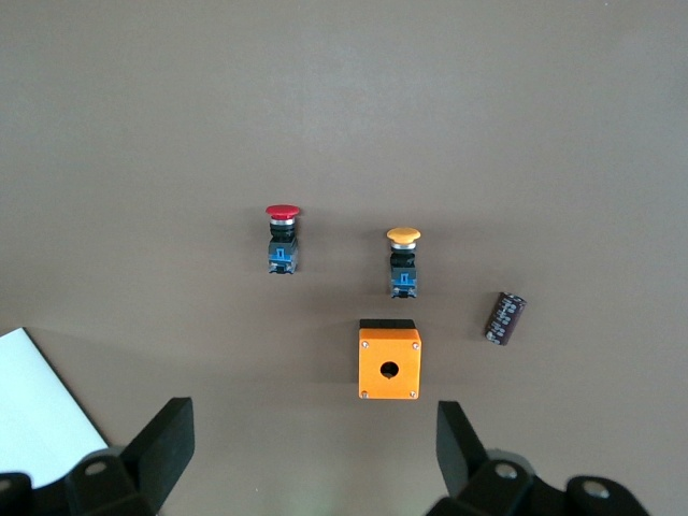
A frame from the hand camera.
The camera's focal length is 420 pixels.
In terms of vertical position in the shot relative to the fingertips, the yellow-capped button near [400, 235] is further up.
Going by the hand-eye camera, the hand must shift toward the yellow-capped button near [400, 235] up.
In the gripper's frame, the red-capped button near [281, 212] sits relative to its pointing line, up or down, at 77 mm up.
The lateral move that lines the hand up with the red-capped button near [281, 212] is 61 mm left.
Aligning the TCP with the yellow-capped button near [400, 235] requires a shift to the right.
